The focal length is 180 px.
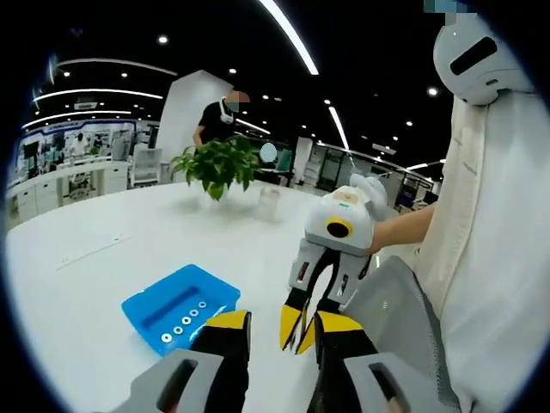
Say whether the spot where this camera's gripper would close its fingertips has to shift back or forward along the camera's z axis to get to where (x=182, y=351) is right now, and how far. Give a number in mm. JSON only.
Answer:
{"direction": "back", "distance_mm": 61}

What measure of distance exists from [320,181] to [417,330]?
5385mm

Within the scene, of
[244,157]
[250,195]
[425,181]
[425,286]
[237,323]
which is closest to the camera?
[237,323]

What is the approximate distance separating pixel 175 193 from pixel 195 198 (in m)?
0.152

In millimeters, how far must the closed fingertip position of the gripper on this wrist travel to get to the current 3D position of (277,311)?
230

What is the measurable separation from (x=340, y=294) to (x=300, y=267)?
56 millimetres

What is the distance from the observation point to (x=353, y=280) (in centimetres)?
18.3

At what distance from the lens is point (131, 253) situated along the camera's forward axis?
332mm

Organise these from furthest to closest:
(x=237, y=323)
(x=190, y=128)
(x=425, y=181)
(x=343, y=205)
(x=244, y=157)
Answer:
(x=425, y=181)
(x=190, y=128)
(x=244, y=157)
(x=343, y=205)
(x=237, y=323)

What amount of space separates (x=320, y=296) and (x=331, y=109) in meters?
4.390

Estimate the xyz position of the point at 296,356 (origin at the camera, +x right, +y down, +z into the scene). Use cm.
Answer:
(1.8, 20.6, 22.8)

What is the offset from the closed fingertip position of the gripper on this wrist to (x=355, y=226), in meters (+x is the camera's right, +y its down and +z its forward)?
(0.063, -0.057, 0.046)

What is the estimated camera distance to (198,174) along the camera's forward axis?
633 millimetres

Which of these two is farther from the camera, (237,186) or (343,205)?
(237,186)

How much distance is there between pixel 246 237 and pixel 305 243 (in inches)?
15.80

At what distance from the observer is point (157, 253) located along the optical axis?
0.375 meters

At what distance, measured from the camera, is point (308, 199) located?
58.22 inches

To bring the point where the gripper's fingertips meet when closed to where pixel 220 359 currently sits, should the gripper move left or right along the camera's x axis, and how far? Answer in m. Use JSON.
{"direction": "left", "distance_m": 0.030}

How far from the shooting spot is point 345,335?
0.236 feet

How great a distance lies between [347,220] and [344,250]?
5.0 centimetres

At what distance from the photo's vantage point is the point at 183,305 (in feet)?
0.865

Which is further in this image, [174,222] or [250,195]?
[250,195]

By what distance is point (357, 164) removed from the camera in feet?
16.025

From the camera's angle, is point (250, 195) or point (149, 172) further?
point (149, 172)

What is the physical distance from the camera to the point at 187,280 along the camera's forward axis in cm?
29.5

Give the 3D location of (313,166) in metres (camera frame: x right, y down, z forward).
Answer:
(0.847, -1.746, 5.211)

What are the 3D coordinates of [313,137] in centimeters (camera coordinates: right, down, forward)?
(86.3, -267.6, 505.2)
